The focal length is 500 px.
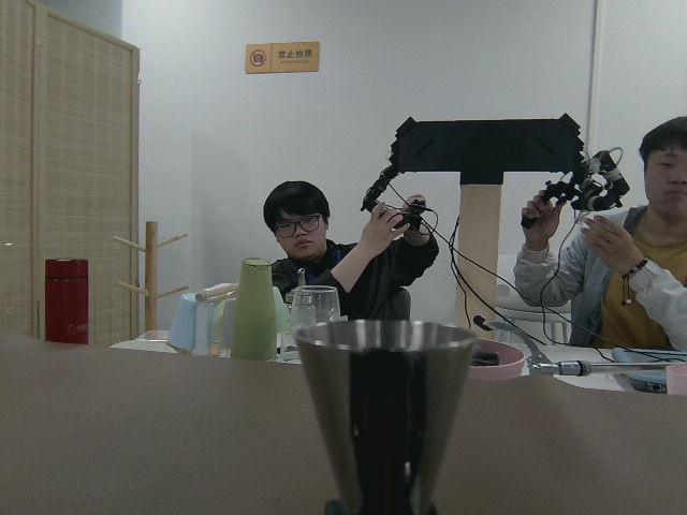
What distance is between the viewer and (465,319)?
1178 mm

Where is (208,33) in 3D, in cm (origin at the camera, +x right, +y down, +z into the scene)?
(-72.1, -120.8, 265.7)

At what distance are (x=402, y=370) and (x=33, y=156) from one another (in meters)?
1.710

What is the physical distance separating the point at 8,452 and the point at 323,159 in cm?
227.6

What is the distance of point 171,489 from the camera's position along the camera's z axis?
352mm

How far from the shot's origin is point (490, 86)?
2.394 meters

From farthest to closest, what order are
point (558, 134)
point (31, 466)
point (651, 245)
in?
point (651, 245) > point (558, 134) > point (31, 466)

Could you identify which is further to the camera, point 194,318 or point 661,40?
point 661,40

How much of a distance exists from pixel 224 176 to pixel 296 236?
1.356 metres

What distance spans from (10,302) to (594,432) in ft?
5.079

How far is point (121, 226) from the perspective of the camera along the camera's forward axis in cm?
185.5

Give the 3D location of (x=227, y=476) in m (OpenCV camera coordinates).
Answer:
(-0.087, 0.161, 0.371)

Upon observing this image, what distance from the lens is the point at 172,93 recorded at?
8.906ft

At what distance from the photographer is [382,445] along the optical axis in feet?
0.457

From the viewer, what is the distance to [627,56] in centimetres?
226.0

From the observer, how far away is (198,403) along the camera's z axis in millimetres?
519

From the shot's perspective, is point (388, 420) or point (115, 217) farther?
point (115, 217)

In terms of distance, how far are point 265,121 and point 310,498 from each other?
2470 mm

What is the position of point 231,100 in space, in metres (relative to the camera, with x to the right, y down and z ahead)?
(-0.598, -0.849, 2.647)

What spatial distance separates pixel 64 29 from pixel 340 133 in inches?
51.07

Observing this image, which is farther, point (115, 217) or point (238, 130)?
point (238, 130)

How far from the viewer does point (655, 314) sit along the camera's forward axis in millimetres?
1164

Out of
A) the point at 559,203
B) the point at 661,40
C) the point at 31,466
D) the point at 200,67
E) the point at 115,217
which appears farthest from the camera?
the point at 200,67
